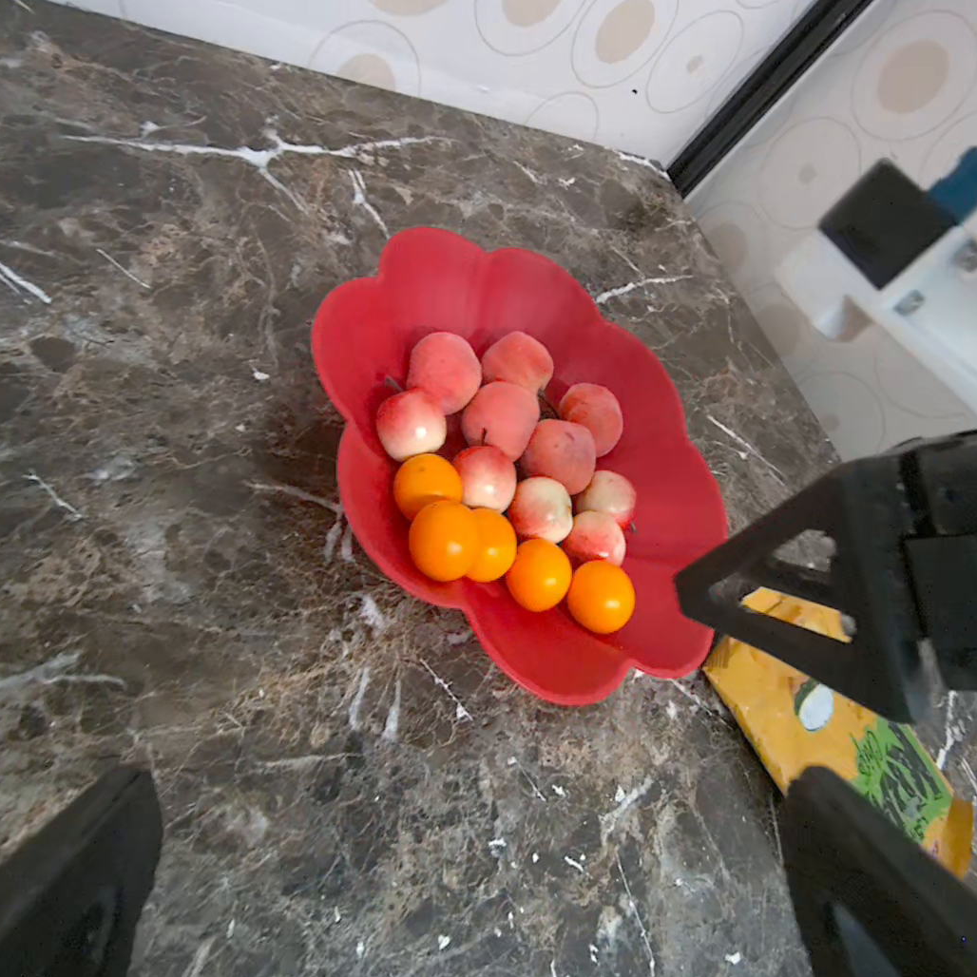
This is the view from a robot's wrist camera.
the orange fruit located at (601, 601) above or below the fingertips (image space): Above
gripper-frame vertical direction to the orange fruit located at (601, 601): Down
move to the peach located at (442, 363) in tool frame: Left: 0.5 inches, down: 1.2 inches and forward: 10.0 inches
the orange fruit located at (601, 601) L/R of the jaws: Right
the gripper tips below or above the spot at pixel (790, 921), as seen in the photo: Above
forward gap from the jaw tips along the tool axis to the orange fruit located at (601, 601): 7.2 inches
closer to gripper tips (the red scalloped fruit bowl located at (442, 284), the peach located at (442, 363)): The peach
